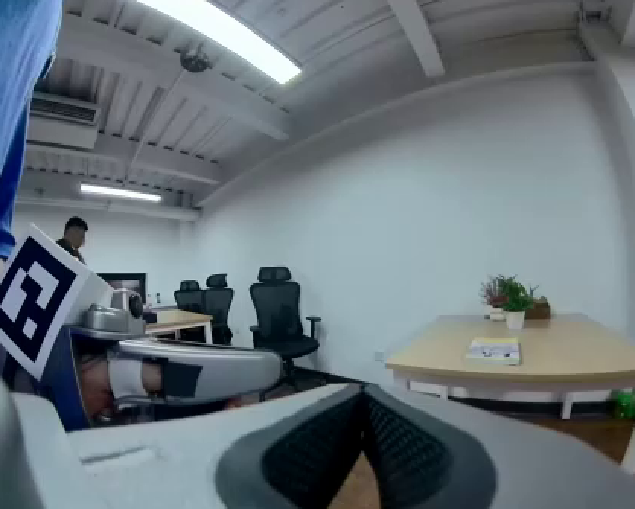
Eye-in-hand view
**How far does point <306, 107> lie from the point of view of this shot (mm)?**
I'd estimate 2472 mm.

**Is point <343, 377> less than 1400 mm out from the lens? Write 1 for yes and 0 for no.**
0

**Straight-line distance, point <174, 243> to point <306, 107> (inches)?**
Roughly 149.5 in in a straight line.

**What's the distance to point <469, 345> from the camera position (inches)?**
Roughly 30.4 in from the viewpoint.

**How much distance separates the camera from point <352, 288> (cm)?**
Close to 204.3 cm.

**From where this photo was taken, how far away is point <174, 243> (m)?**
About 4.577 m from the camera.

